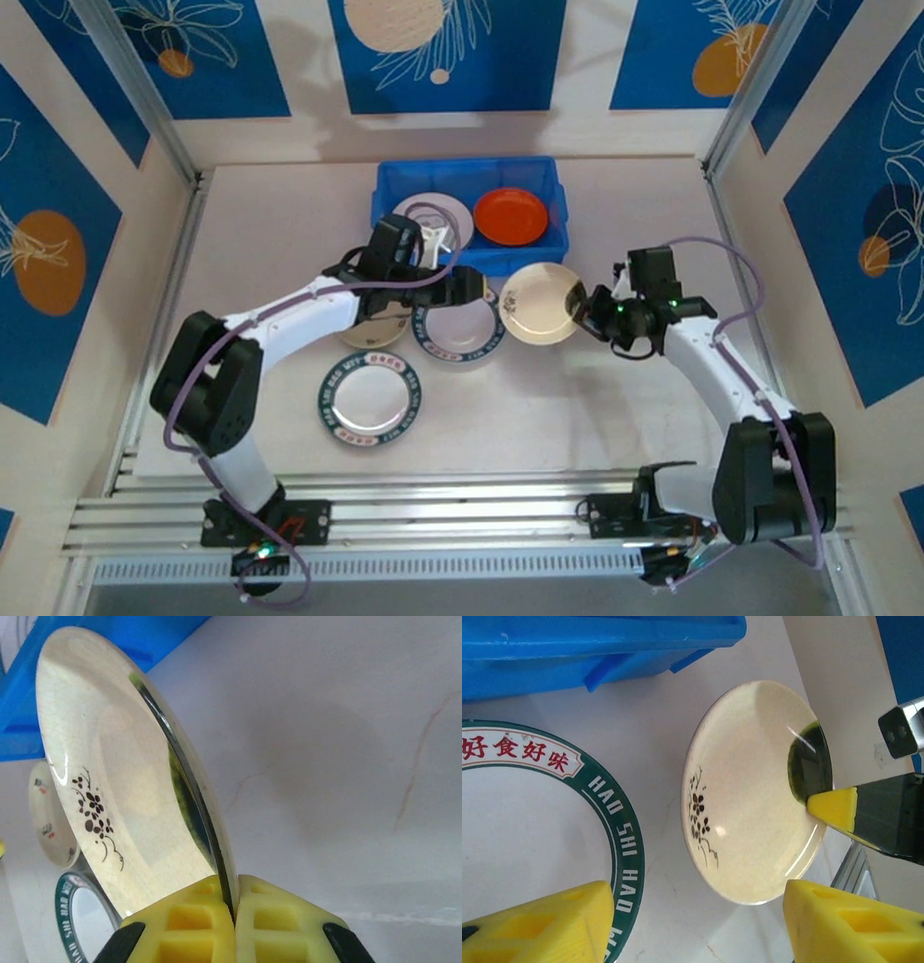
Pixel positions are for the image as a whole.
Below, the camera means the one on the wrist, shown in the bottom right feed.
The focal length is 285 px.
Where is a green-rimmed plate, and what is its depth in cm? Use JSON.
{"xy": [617, 825], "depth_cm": 21.3}
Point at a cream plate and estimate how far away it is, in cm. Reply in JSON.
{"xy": [751, 789], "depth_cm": 21.4}
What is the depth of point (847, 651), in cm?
52.3
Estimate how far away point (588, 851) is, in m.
0.202
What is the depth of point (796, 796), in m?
0.235
